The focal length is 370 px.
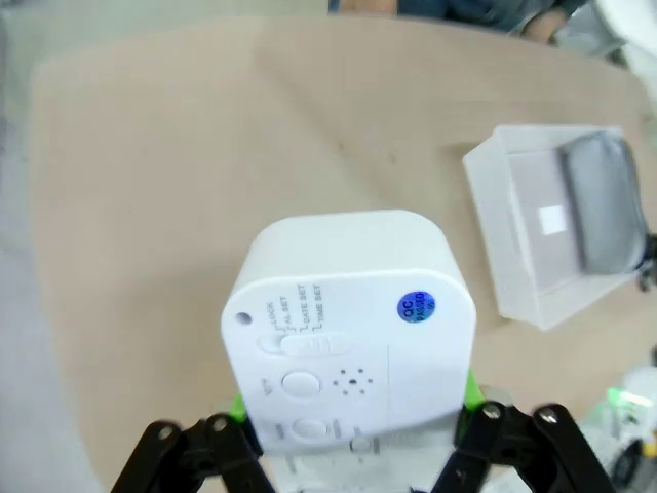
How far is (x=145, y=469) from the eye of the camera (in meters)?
0.084

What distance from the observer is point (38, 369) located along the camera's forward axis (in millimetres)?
880

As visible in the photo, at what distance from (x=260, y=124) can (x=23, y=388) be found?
1.196 m

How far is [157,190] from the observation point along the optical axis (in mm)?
311

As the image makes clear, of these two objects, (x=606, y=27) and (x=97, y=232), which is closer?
(x=97, y=232)

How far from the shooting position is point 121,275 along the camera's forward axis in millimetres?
297

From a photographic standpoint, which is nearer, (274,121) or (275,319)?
(275,319)

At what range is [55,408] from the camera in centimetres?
88.2

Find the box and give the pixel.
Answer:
(536, 247)

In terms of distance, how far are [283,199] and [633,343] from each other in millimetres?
641

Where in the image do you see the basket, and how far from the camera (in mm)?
[492, 236], 387 mm

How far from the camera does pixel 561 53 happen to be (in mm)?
497

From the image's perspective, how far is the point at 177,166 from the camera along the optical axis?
31.8 cm

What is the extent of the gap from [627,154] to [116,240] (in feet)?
2.020

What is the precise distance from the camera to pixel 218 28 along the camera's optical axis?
0.337 m

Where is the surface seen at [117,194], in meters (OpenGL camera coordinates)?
(-0.193, 0.053, -0.301)

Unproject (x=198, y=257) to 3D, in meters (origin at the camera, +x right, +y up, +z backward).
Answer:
(-0.115, -0.005, -0.318)

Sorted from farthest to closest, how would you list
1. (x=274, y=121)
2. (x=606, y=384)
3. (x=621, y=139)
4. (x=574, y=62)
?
(x=574, y=62) → (x=606, y=384) → (x=621, y=139) → (x=274, y=121)
